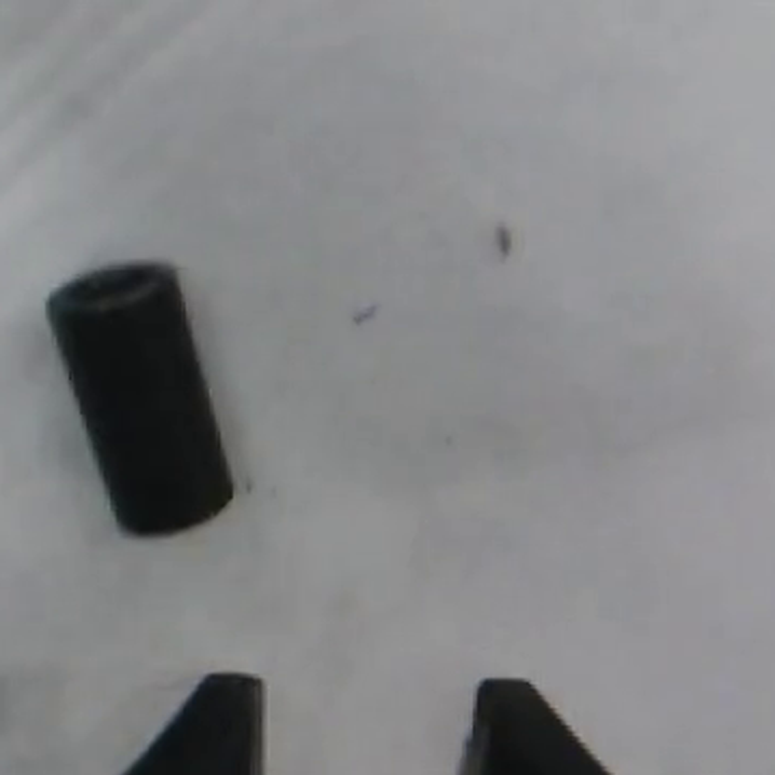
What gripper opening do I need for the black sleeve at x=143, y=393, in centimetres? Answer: About 1.8 cm
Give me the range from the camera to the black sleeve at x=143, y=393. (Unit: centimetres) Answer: About 14.8 cm
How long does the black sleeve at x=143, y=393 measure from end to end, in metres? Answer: About 0.039 m
